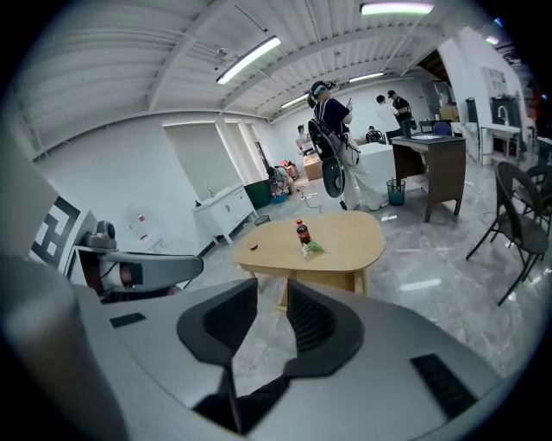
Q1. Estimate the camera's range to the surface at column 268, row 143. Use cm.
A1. 477.0 cm.

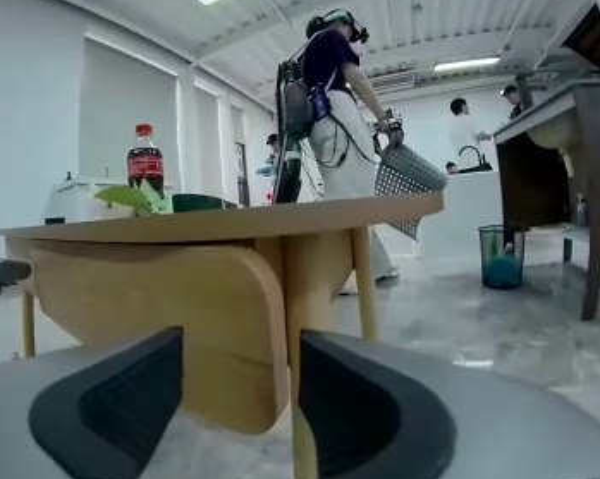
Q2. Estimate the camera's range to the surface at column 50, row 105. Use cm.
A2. 142.4 cm.

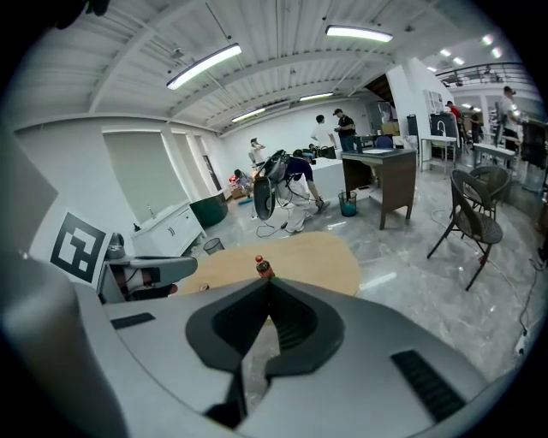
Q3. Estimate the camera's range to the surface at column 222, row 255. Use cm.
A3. 88.3 cm.

